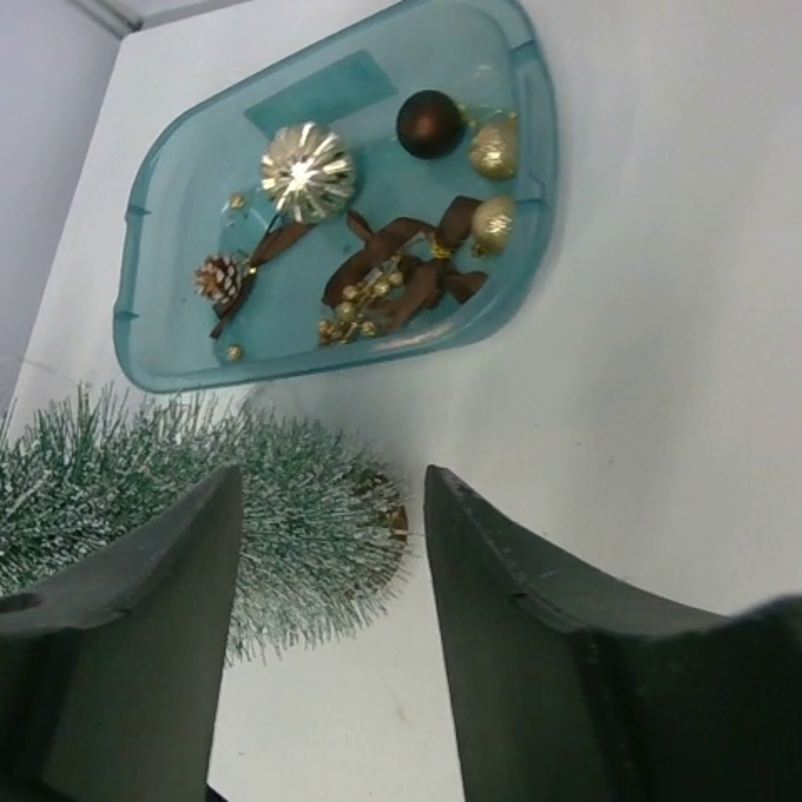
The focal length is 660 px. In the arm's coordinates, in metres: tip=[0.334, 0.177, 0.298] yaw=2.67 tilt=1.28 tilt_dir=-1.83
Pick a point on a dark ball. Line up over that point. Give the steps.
Dark ball: at (431, 126)
Where the gripper would land: (624, 563)
Error right in the picture ≈ -0.075 m
Error up in the picture ≈ 0.301 m
Picture right, in the arm's axes = (cos(yaw), sin(yaw)) = (cos(2.67), sin(2.67)) = (-0.891, 0.454)
Picture up, in the arm's axes = (-sin(yaw), cos(yaw)) = (-0.454, -0.891)
Move = error right × picture right + error up × picture up = -0.075 × (-0.891, 0.454) + 0.301 × (-0.454, -0.891) = (-0.070, -0.302) m
Target = tip + move = (0.334, 0.177) + (-0.070, -0.302) = (0.264, -0.125) m
Distance to move = √((-0.070)² + (-0.302)²) = 0.310 m
Lined up before the move (within 0.02 m)? 0.310 ≥ 0.02, so no
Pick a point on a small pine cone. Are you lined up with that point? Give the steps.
Small pine cone: at (219, 276)
Where the gripper would land: (624, 563)
Error right in the picture ≈ -0.283 m
Error up in the picture ≈ 0.251 m
Picture right, in the arm's axes = (cos(yaw), sin(yaw)) = (cos(2.67), sin(2.67)) = (-0.891, 0.454)
Picture up, in the arm's axes = (-sin(yaw), cos(yaw)) = (-0.454, -0.891)
Move = error right × picture right + error up × picture up = -0.283 × (-0.891, 0.454) + 0.251 × (-0.454, -0.891) = (0.138, -0.352) m
Target = tip + move = (0.334, 0.177) + (0.138, -0.352) = (0.472, -0.175) m
Distance to move = √(0.138² + (-0.352)²) = 0.378 m
Lined up (within 0.02 m)? 0.378 ≥ 0.02, so no
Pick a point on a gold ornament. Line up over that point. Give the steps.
Gold ornament: at (493, 218)
Where the gripper would land: (624, 563)
Error right in the picture ≈ -0.040 m
Error up in the picture ≈ 0.215 m
Picture right, in the arm's axes = (cos(yaw), sin(yaw)) = (cos(2.67), sin(2.67)) = (-0.891, 0.454)
Picture up, in the arm's axes = (-sin(yaw), cos(yaw)) = (-0.454, -0.891)
Move = error right × picture right + error up × picture up = -0.040 × (-0.891, 0.454) + 0.215 × (-0.454, -0.891) = (-0.062, -0.210) m
Target = tip + move = (0.334, 0.177) + (-0.062, -0.210) = (0.272, -0.033) m
Distance to move = √((-0.062)² + (-0.210)²) = 0.219 m
Lined up before the move (within 0.02 m)? 0.219 ≥ 0.02, so no
